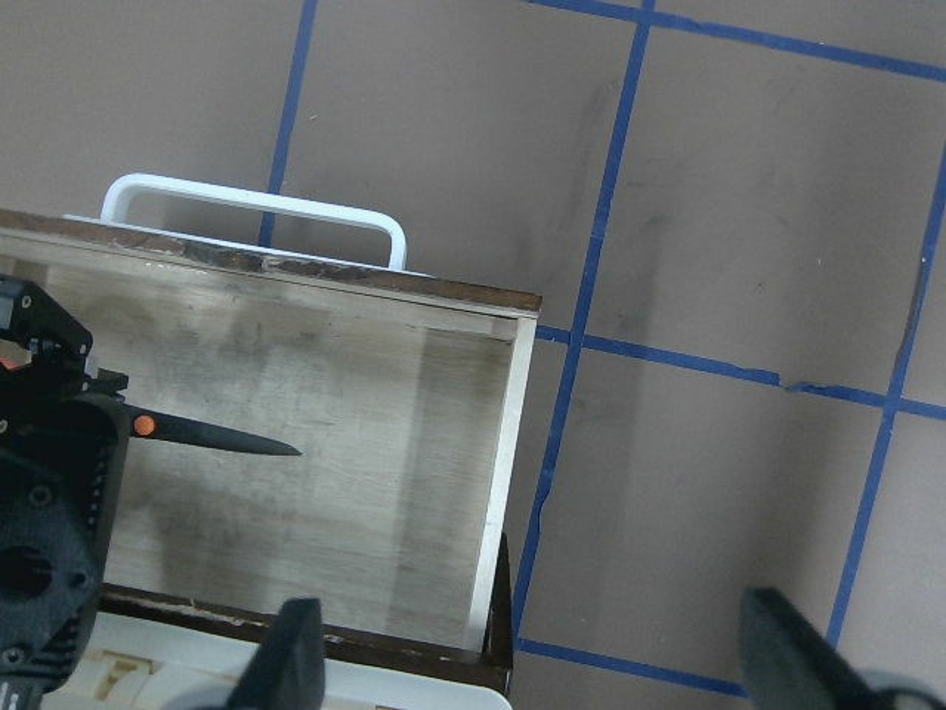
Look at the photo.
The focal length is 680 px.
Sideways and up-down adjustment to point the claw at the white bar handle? Left 0.208 m, then up 0.130 m.
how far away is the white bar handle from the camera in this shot 0.380 m.
